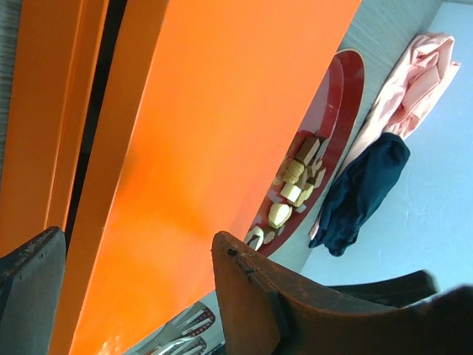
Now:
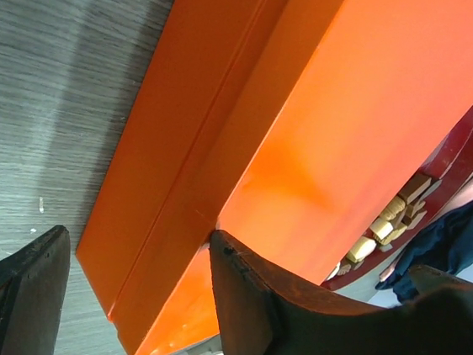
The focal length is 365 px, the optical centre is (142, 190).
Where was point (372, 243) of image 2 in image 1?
[286, 207]
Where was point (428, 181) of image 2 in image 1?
[317, 142]
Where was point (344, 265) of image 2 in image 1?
[268, 233]
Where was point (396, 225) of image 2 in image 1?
[303, 187]
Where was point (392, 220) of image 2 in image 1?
[297, 183]
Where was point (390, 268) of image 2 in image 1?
[316, 226]
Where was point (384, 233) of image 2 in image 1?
[294, 196]
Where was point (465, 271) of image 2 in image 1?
[376, 214]
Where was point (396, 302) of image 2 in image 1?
[329, 255]
